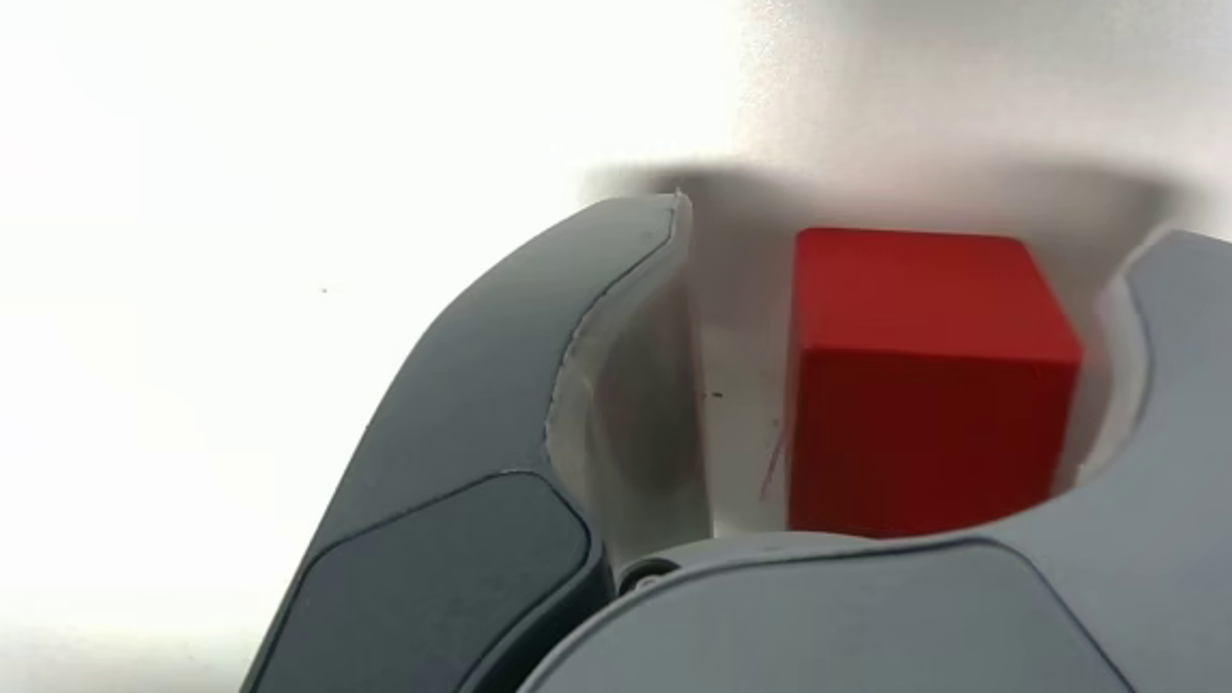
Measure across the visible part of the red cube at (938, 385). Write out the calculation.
Actual size ~ 3.8 cm
Edges: (792, 380), (1073, 390)
Size in pixels = sqrt((1073 - 792)**2 + (390 - 380)**2) = 281 px
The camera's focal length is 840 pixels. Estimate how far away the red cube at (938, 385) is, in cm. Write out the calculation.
Distance from the camera = focal length * actual size / size in pixels = 840 * 3.8 / 281 = 11.4 cm
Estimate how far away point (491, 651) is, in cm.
6.2
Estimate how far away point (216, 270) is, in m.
0.173
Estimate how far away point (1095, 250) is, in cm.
14.9
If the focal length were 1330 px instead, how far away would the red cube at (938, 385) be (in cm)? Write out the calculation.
Distance from the camera = focal length * actual size / size in pixels = 1330 * 3.8 / 281 = 18.0 cm
